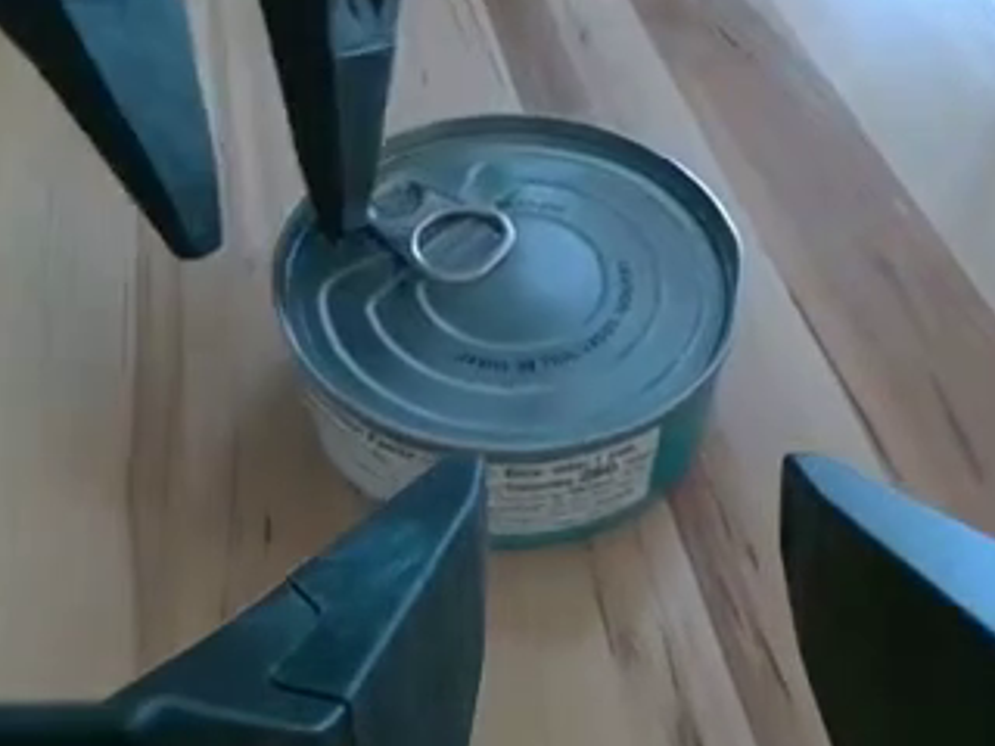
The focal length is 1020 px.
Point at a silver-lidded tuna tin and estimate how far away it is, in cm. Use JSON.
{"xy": [511, 321], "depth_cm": 17.9}
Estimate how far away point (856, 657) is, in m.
0.09
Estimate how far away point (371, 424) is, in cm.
16.7
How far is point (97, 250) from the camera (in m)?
0.23
